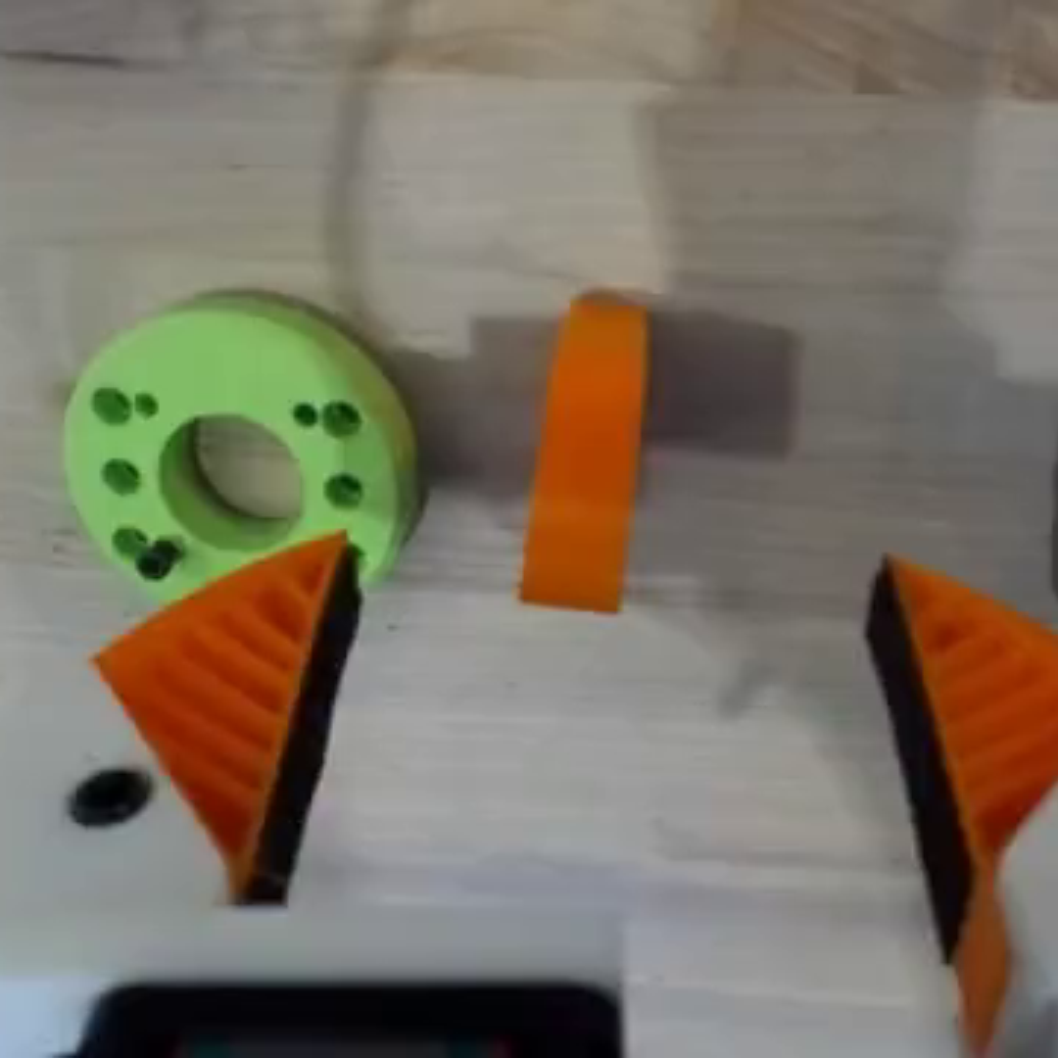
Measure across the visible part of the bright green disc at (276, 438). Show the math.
Physical size ≈ 8.9 cm
Edges: (64, 458), (410, 427)
Size in the image = √((410 - 64)² + (458 - 427)²) = 347 px
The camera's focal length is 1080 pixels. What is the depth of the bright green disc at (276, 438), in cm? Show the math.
Depth = focal length × physical size / size in the image = 1080 × 8.9 / 347 = 27.7 cm
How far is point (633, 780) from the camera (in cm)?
32.8
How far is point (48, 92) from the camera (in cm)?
25.7
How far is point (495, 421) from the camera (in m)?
0.283
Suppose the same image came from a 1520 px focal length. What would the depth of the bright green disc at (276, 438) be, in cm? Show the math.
Depth = focal length × physical size / size in the image = 1520 × 8.9 / 347 = 39.0 cm
